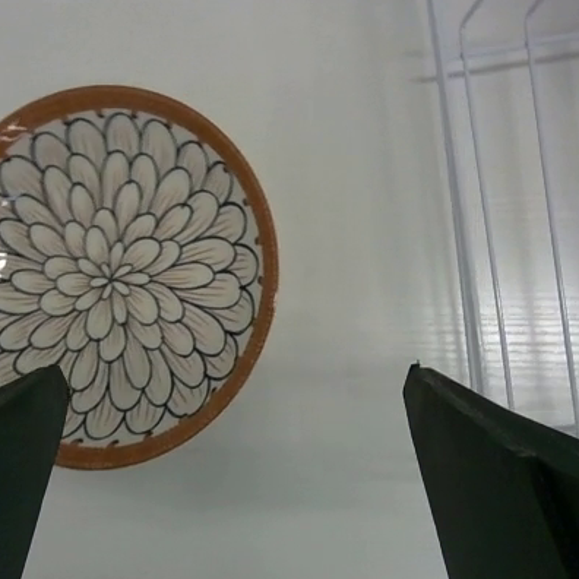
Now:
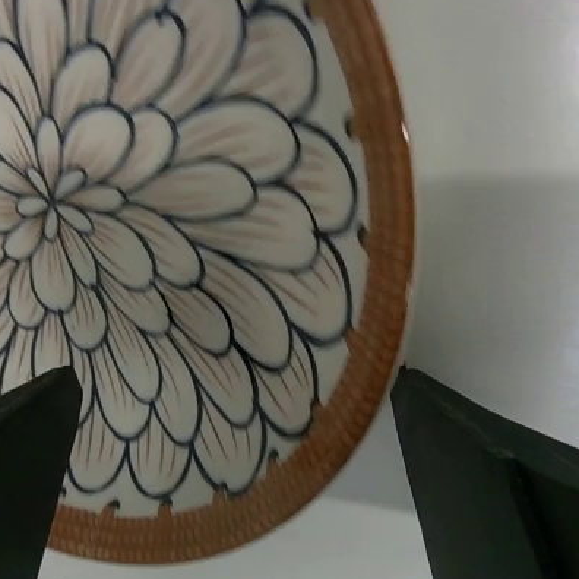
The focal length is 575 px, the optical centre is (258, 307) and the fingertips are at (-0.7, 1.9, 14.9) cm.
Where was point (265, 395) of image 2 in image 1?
[210, 368]
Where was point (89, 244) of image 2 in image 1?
[126, 301]
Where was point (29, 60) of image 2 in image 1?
[117, 217]
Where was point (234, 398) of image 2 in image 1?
[193, 375]
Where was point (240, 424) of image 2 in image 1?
[195, 386]
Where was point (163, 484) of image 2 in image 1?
[147, 426]
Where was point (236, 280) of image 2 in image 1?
[200, 317]
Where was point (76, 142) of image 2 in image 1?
[131, 252]
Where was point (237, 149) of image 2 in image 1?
[208, 258]
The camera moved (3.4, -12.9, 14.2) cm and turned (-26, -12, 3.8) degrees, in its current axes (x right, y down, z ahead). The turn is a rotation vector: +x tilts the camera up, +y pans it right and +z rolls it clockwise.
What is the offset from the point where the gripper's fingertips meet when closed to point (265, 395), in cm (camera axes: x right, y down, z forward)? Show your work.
Match in image 1: (210, 368)
Lens distortion: small
Without the rotation = (210, 368) rotated by (26, 12, -3.8) degrees = (329, 96)
Disparity in y = 96 − 395 = -299 px
Pixels from centre = 96 − 307 = -211 px
Depth = (focal length × move down − pixels from centre × move ahead) / disparity = (575 × (-12.9) − (-211) × 14.2) / (-299) = (-7417.5 − (-2996.2)) / (-299) = -4421.3 / (-299) = 14.8 cm
Right of the camera = (x − centre x) × depth / focal length = (265 − 258) × 14.8 / 575 = 0.2 cm
Down from the camera = (y − centre y) × depth / focal length = (395 − 307) × 14.8 / 575 = 2.3 cm
Offset = (right, down, depth) − fingertips = (0.2, 2.3, 14.8) − (-0.7, 1.9, 14.9) = (0.9, 0.4, -0.1) cm
Is that point where the fingertips would close? yes
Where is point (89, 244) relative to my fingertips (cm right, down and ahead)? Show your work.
Match in image 1: (126, 301)
Lens distortion: small
Without the rotation = (126, 301) rotated by (26, 12, -3.8) degrees = (233, 28)
Disparity in y = 28 − 244 = -216 px
Pixels from centre = 28 − 307 = -279 px
Depth = (focal length × move down − pixels from centre × move ahead) / disparity = (575 × (-12.9) − (-279) × 14.2) / (-216) = (-7417.5 − (-3961.8)) / (-216) = -3455.7 / (-216) = 16.0 cm
Right of the camera = (x − centre x) × depth / focal length = (89 − 258) × 16.0 / 575 = -4.7 cm
Down from the camera = (y − centre y) × depth / focal length = (244 − 307) × 16.0 / 575 = -1.8 cm
Offset = (right, down, depth) − fingertips = (-4.7, -1.8, 16.0) − (-0.7, 1.9, 14.9) = (-4.0, -3.7, 1.1) cm
Is that point where the fingertips would close? no
